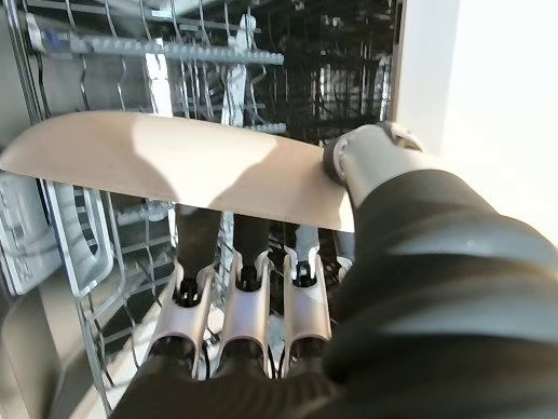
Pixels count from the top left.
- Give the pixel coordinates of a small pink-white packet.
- The camera can't see the small pink-white packet from here.
